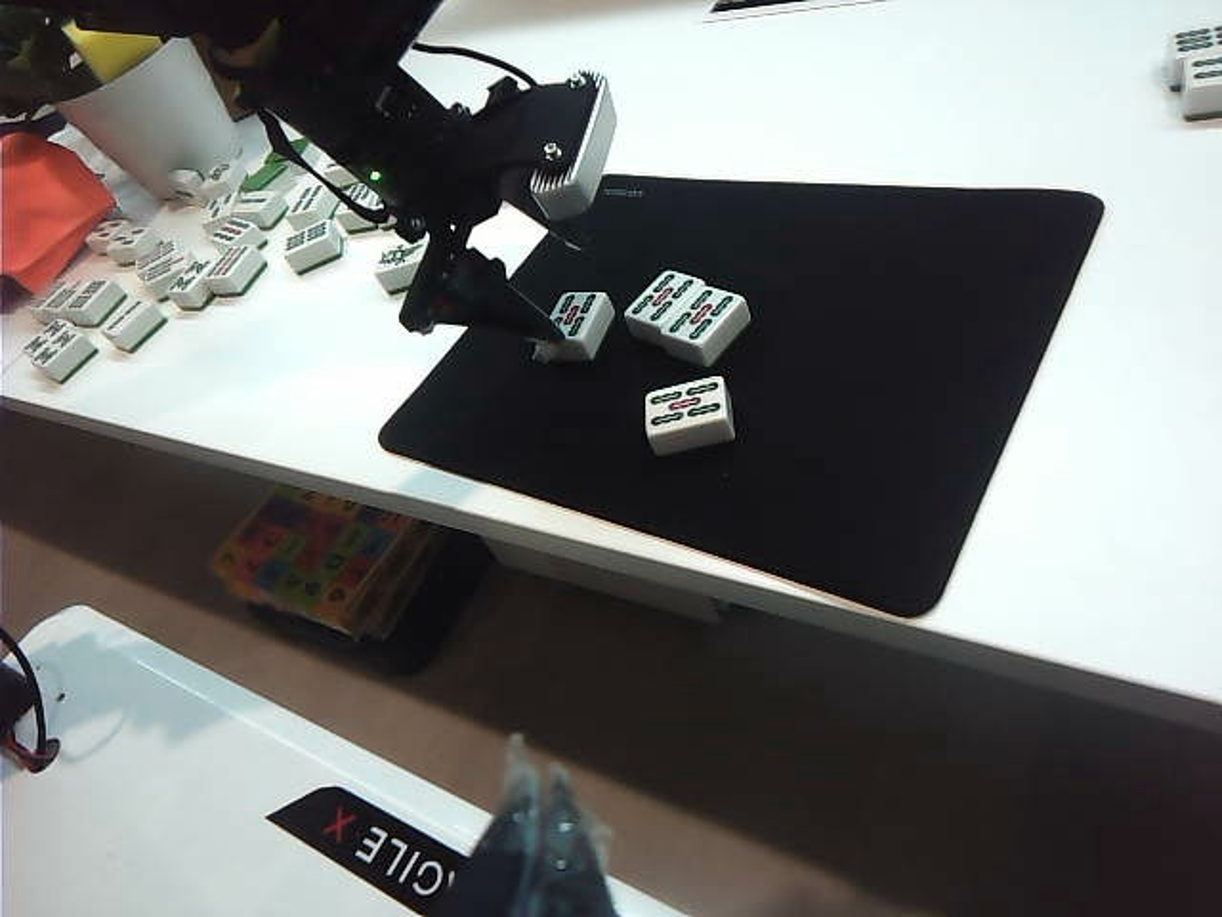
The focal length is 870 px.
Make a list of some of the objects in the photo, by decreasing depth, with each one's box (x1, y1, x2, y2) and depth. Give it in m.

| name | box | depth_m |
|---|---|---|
| white mahjong tile | [86, 220, 132, 254] | 0.934 |
| red cloth | [0, 134, 115, 294] | 0.913 |
| white mahjong tile | [107, 225, 160, 266] | 0.894 |
| white pot | [57, 38, 241, 199] | 0.887 |
| white mahjong tile | [233, 191, 288, 229] | 0.822 |
| white mahjong tile | [63, 279, 126, 327] | 0.807 |
| white mahjong tile | [212, 216, 267, 250] | 0.807 |
| white mahjong tile | [286, 183, 338, 229] | 0.786 |
| white mahjong tile | [27, 321, 97, 384] | 0.771 |
| white mahjong tile | [101, 300, 166, 352] | 0.760 |
| white mahjong tile | [168, 260, 214, 311] | 0.759 |
| white mahjong tile | [206, 246, 265, 296] | 0.755 |
| white mahjong tile | [284, 220, 346, 275] | 0.736 |
| white mahjong tile | [624, 269, 703, 344] | 0.527 |
| white mahjong tile | [663, 287, 750, 367] | 0.497 |
| black mat | [380, 176, 1104, 617] | 0.468 |
| white mahjong tile | [643, 376, 735, 457] | 0.456 |

